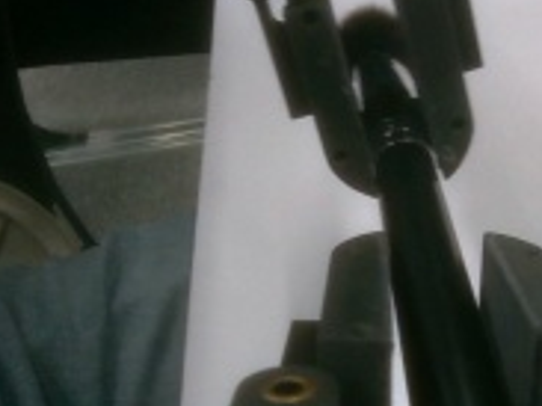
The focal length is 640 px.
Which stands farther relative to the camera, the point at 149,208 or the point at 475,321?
the point at 149,208

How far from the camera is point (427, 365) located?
80 millimetres

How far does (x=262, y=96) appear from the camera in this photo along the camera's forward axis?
30.2cm

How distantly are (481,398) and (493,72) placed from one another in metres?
0.238

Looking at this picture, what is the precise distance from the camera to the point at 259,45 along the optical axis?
335 millimetres

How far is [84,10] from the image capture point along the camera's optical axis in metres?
1.622

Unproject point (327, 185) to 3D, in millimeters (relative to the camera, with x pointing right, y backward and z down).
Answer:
(22, -249, -7)

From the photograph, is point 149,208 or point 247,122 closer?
point 247,122

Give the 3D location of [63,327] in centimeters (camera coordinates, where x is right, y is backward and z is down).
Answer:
(-8.9, -29.7, 5.5)

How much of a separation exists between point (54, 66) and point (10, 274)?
1.577 m

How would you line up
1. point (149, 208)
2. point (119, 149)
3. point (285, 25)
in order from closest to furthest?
1. point (285, 25)
2. point (149, 208)
3. point (119, 149)

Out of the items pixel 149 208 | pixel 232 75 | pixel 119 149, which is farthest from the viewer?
pixel 119 149

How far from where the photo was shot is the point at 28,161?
0.454 m

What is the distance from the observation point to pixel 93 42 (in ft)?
5.499

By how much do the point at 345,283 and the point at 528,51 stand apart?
24.7 cm

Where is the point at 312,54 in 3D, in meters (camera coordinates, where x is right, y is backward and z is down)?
(0.008, -0.124, -0.028)

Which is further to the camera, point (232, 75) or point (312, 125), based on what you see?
point (232, 75)

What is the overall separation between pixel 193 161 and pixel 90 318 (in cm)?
112.5

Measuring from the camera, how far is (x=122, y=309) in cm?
30.3

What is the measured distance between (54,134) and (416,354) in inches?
62.12

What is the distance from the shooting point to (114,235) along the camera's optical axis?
356 mm

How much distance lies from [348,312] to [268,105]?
0.226 meters

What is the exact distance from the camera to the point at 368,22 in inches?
6.57
